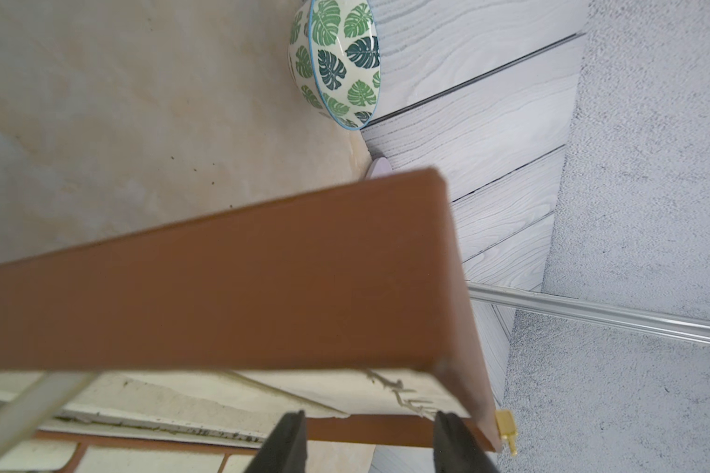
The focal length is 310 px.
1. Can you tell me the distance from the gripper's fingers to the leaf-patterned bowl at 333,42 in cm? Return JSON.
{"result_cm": 30.0}
